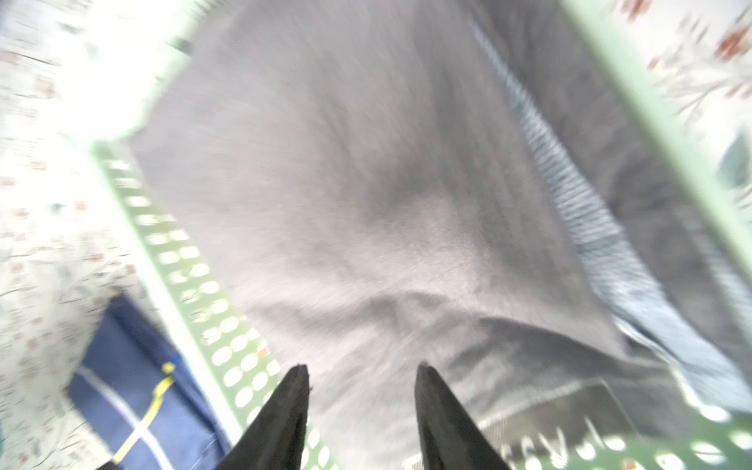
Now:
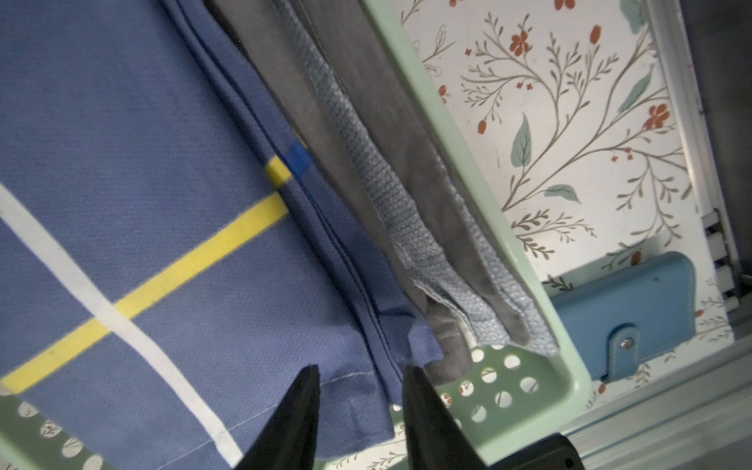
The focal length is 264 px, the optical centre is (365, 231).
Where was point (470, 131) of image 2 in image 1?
hidden
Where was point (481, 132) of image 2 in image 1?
hidden
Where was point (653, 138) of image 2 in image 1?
out of view
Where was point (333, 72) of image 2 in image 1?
[537, 90]
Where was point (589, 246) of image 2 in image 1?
out of view
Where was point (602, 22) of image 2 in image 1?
out of view
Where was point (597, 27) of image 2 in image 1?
out of view
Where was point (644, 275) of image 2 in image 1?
out of view
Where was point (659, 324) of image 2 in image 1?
out of view
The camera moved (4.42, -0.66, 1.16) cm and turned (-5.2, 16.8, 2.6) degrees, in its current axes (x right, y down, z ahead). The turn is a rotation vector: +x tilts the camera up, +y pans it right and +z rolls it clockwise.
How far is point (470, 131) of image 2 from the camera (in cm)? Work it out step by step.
In image 1: hidden, so can't triangulate
Depth ≈ 18.0 cm
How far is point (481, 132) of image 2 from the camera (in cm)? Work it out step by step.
In image 1: hidden, so can't triangulate
Depth ≈ 18.0 cm
